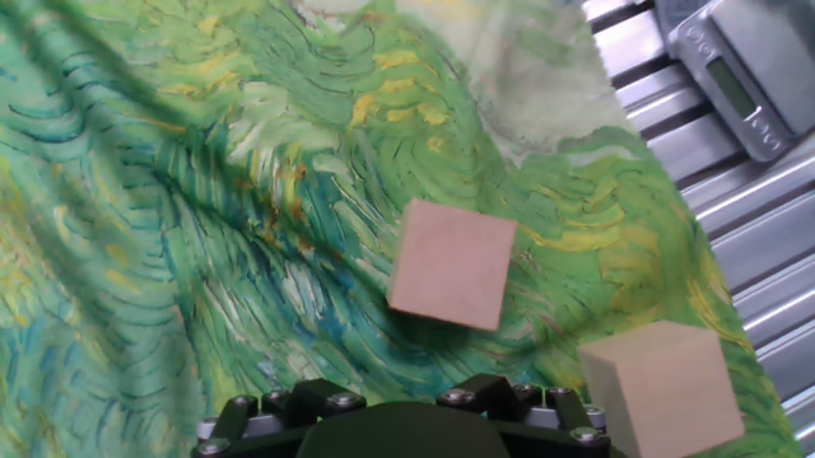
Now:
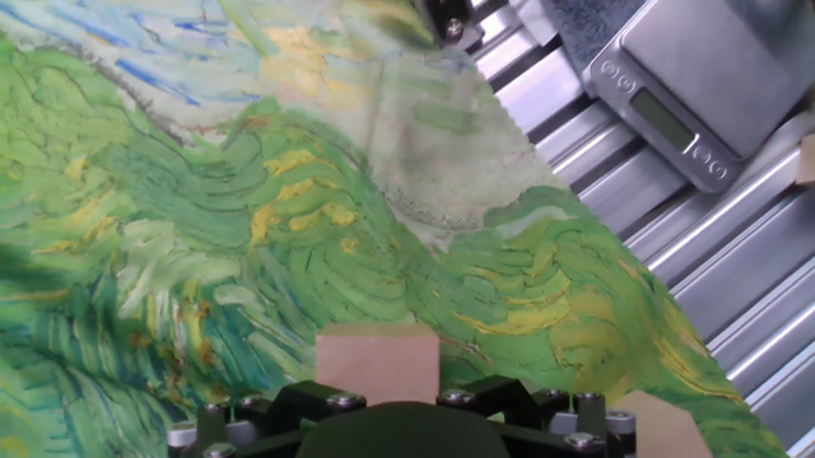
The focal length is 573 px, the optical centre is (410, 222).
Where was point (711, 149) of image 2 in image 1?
[769, 122]
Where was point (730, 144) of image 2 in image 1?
[786, 120]
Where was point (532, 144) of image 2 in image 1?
[614, 88]
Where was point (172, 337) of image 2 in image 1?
[270, 190]
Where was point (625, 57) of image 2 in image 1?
[710, 26]
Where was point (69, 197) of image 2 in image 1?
[198, 49]
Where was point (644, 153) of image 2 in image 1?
[707, 118]
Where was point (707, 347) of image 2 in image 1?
[730, 297]
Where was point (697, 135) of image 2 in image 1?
[759, 107]
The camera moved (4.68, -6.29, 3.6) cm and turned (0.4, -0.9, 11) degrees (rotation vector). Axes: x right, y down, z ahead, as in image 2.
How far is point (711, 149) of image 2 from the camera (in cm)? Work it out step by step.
Same point in image 1: (769, 122)
Lens distortion: small
With the camera's turn undone = (769, 122) rotated by (-0.4, 0.9, -11) degrees = (755, 57)
Parallax in y = 57 - 149 = -92 px
Pixels from centre = 57 - 222 = -165 px
Depth = (focal length * move down - pixels from centre * move ahead) / parallax = (573 * (-6.29) - (-165) * 3.6) / (-92) = (-3604.17 - (-594)) / (-92) = -3010.17 / (-92) = 32.7 cm
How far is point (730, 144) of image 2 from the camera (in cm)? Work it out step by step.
Same point in image 1: (786, 120)
Lens distortion: small
With the camera's turn undone = (786, 120) rotated by (-0.4, 0.9, -11) degrees = (772, 52)
Parallax in y = 52 - 144 = -92 px
Pixels from centre = 52 - 222 = -170 px
Depth = (focal length * move down - pixels from centre * move ahead) / parallax = (573 * (-6.29) - (-170) * 3.6) / (-92) = (-3604.17 - (-612)) / (-92) = -2992.17 / (-92) = 32.5 cm
